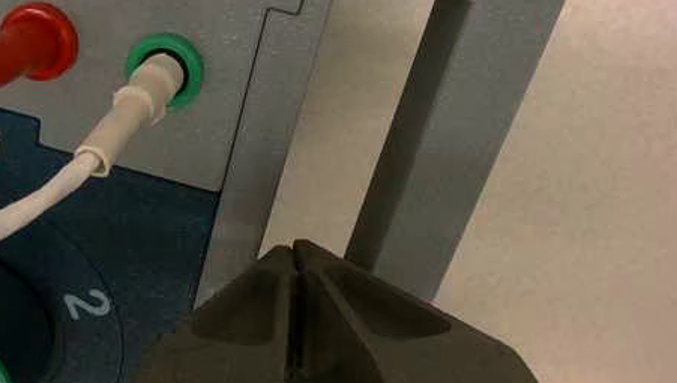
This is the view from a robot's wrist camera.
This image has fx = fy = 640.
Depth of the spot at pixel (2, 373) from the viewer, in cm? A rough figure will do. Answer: 12cm
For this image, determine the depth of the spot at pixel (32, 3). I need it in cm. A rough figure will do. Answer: 10cm
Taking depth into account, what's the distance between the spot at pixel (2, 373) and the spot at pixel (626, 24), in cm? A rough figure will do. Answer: 19cm
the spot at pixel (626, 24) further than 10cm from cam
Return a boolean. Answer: True
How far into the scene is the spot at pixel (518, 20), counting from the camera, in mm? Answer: 113mm
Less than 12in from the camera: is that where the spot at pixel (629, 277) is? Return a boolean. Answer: True
